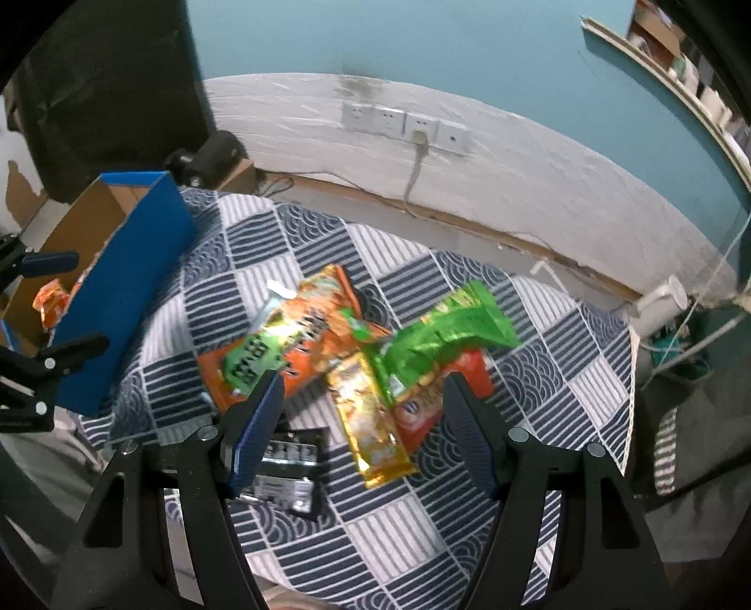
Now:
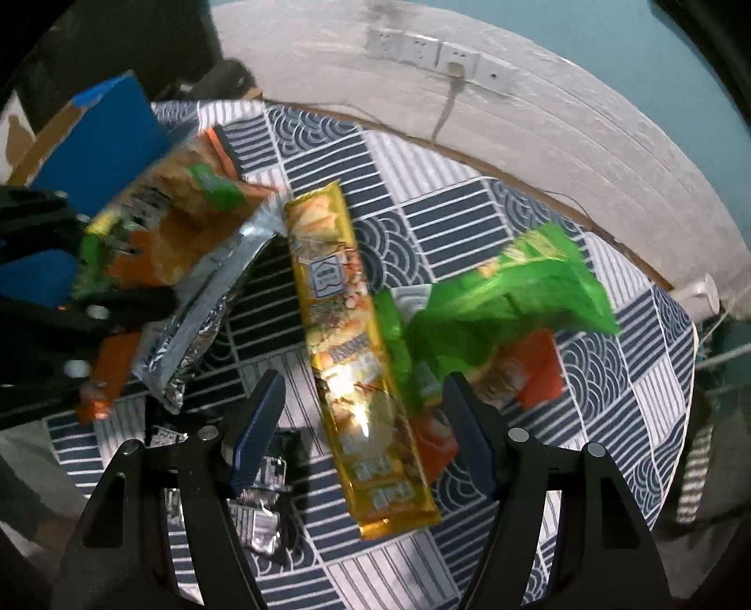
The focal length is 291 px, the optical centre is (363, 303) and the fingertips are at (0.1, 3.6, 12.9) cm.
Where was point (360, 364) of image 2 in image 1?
[357, 379]
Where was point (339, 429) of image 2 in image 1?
[348, 417]
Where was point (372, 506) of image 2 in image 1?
[371, 462]
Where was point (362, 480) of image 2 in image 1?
[364, 446]
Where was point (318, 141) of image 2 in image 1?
[316, 234]
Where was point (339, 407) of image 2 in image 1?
[346, 405]
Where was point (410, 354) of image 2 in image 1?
[386, 372]
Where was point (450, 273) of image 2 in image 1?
[411, 320]
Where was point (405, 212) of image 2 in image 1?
[379, 283]
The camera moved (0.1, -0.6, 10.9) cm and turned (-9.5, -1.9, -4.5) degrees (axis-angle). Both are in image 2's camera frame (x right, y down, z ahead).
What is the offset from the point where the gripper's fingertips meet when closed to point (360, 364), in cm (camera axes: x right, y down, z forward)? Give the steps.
In image 1: (357, 379)
Lens distortion: small
Without the rotation = (357, 379) rotated by (9.5, 1.9, 4.5) degrees = (363, 329)
Disparity in y = 329 - 364 = -35 px
Pixels from centre = 329 - 303 = 26 px
Depth = (focal length * move down - pixels from centre * move ahead) / disparity = (291 * (-0.6) - 26 * 10.9) / (-35) = (-174.6 - 283.4) / (-35) = -458 / (-35) = 13.1 cm
Right of the camera = (x - centre x) * depth / focal length = (360 - 363) * 13.1 / 291 = -0.1 cm
Down from the camera = (y - centre y) * depth / focal length = (364 - 303) * 13.1 / 291 = 2.7 cm
Offset = (right, down, depth) - fingertips = (-0.1, 2.7, 13.1) - (0.1, 3.6, 12.9) = (-0.2, -0.9, 0.2) cm
Between the fingers? yes
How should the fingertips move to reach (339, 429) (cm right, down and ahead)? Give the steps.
In image 1: (348, 417)
Lens distortion: small
Without the rotation = (348, 417) rotated by (9.5, 1.9, 4.5) degrees = (352, 363)
Disparity in y = 363 - 429 = -66 px
Pixels from centre = 363 - 303 = 60 px
Depth = (focal length * move down - pixels from centre * move ahead) / disparity = (291 * (-0.6) - 60 * 10.9) / (-66) = (-174.6 - 654) / (-66) = -828.6 / (-66) = 12.6 cm
Right of the camera ~ -1.1 cm
Down from the camera ~ 5.9 cm
Offset = (right, down, depth) - fingertips = (-1.1, 5.9, 12.6) - (0.1, 3.6, 12.9) = (-1.2, 2.3, -0.3) cm
Between the fingers? no
